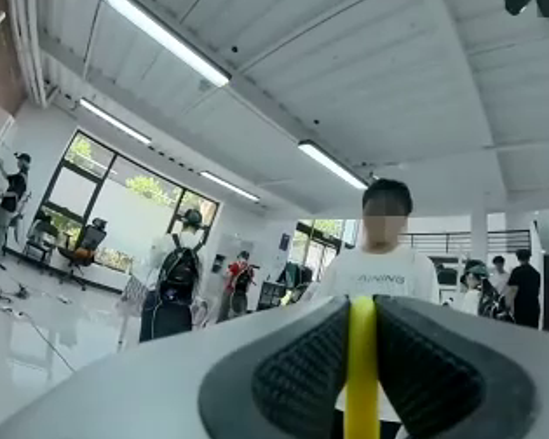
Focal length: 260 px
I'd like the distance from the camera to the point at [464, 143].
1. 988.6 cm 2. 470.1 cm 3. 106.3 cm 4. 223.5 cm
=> 4.
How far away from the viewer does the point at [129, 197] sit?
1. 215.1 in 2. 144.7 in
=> 1.
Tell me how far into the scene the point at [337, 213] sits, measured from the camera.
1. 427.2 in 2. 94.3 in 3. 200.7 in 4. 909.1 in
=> 3.
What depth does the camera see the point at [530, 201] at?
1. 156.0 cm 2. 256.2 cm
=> 2.
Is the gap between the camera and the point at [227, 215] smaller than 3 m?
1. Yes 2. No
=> 2.
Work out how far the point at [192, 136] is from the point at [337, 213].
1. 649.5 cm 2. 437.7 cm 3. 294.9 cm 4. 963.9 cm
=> 3.
